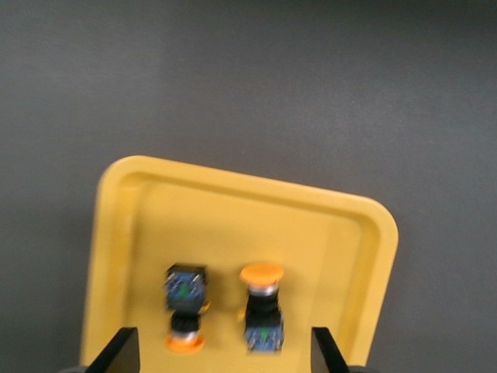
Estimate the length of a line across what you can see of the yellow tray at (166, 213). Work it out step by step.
Physical span ≈ 26.7 cm
Opposite edges: (89, 288), (371, 340)
Span in pixels = sqrt((371 - 89)^2 + (340 - 288)^2) = 287 px
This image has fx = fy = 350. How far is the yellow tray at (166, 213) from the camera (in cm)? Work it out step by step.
Depth = focal length * physical span / span in pixels = 350 * 26.7 / 287 = 32.6 cm
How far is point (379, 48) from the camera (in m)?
0.306
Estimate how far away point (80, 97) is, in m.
0.339
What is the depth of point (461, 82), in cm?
30.3
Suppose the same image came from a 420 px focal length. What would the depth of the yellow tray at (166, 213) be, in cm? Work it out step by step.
Depth = focal length * physical span / span in pixels = 420 * 26.7 / 287 = 39.1 cm
